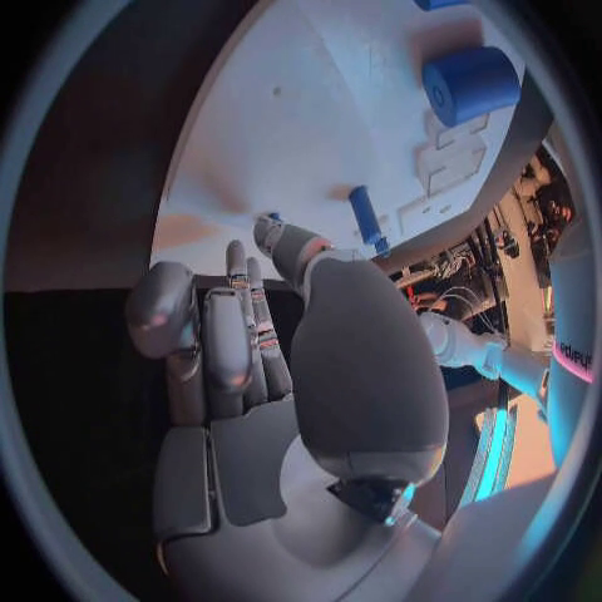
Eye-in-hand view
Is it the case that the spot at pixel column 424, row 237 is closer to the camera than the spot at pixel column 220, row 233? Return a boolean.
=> False
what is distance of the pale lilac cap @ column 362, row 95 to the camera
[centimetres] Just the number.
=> Pale lilac cap not found.
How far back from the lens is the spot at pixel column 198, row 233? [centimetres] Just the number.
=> 13.4
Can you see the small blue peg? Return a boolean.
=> True
